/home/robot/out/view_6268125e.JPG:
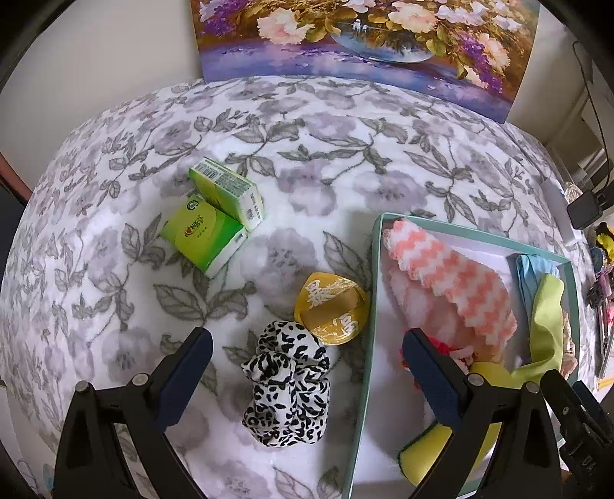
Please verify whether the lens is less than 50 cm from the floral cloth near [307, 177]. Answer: yes
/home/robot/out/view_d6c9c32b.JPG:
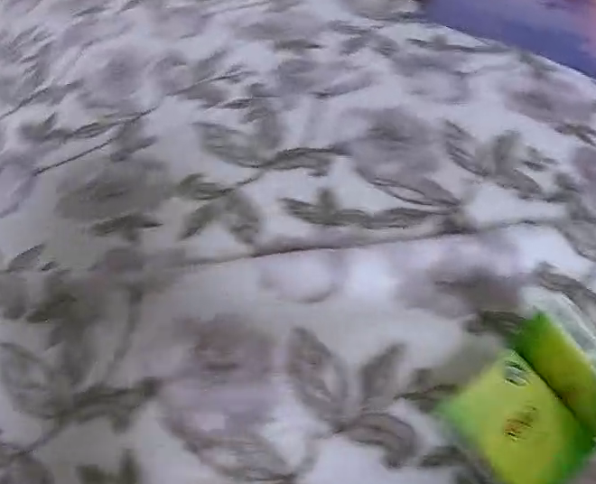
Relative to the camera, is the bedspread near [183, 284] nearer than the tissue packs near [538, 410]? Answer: no
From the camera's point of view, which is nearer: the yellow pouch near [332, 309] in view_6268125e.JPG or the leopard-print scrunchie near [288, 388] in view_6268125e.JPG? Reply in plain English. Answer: the leopard-print scrunchie
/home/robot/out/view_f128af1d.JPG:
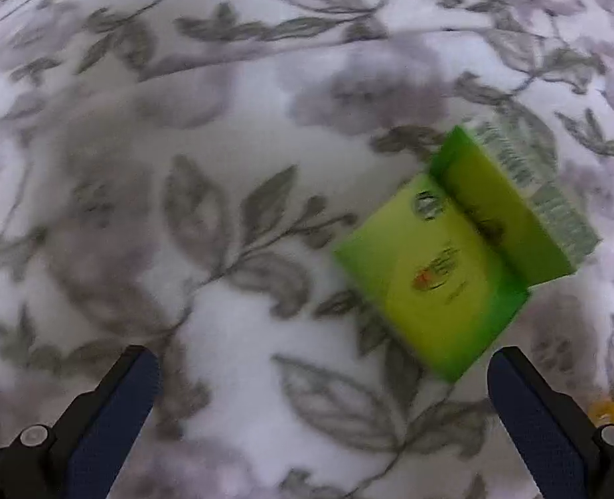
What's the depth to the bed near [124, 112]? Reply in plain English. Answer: About 17.0 cm from the camera.
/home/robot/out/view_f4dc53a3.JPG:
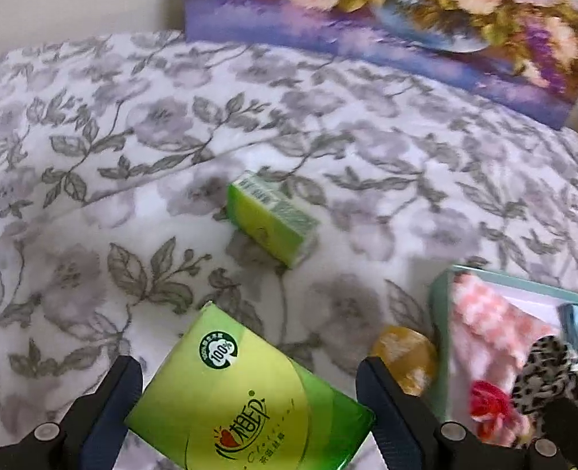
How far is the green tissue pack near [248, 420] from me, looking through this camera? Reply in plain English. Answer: Roughly 8.9 cm from the viewpoint.
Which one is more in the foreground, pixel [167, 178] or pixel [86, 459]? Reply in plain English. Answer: Pretty sure it's pixel [86, 459].
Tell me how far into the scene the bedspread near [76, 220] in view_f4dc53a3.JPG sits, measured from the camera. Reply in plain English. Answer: Maybe 24.7 cm.
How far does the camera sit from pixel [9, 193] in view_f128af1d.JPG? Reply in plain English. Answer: I'd say 16.5 cm.
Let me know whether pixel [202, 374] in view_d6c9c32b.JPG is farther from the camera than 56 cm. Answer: no
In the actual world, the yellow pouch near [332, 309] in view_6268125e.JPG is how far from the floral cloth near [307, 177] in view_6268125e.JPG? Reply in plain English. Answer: About 13.2 cm apart.
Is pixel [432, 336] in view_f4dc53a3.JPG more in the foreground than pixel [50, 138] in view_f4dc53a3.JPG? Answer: yes
